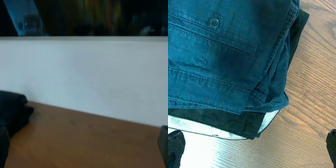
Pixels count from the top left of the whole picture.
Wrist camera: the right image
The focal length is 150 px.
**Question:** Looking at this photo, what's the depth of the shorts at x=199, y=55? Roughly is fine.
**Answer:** 21 centimeters

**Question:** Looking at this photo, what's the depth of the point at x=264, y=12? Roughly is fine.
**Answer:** 22 centimeters

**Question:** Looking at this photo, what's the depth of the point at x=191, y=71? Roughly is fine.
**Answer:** 21 centimeters

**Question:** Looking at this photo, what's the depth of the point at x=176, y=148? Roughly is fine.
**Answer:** 9 centimeters

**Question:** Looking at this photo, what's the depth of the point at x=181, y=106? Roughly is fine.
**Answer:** 22 centimeters

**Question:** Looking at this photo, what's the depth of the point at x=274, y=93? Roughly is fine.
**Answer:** 24 centimeters

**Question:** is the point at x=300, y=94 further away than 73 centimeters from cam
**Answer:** No

